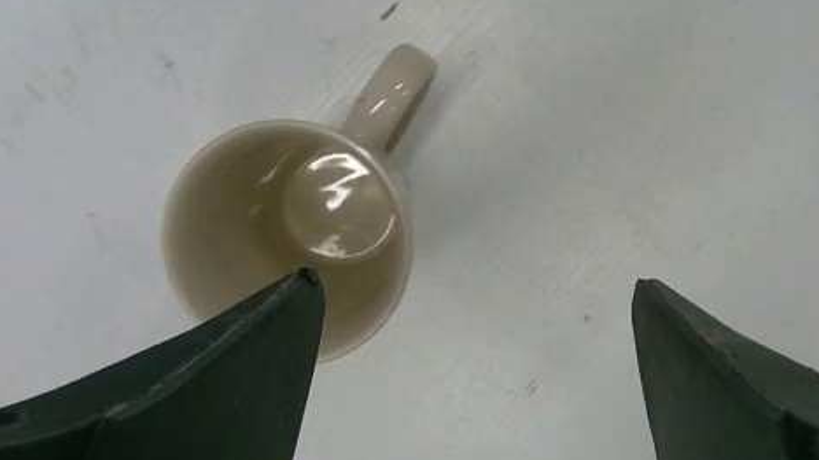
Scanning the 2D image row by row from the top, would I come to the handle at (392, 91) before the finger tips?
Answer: Yep.
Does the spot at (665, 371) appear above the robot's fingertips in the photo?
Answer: Nope.
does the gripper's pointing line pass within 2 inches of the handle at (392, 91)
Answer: nope
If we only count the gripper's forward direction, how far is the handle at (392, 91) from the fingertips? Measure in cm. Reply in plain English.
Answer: Looking down the gripper's axis, the fingertips are behind the handle at (392, 91) by 12.2 centimeters.
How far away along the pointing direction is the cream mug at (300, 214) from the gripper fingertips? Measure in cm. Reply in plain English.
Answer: The remaining forward travel before the fingers are even with the cream mug at (300, 214) is 15.9 centimeters.
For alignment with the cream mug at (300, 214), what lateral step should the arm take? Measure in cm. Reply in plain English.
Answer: The horizontal offset in the image from the tool tip to the cream mug at (300, 214) is 10.7 centimeters left.
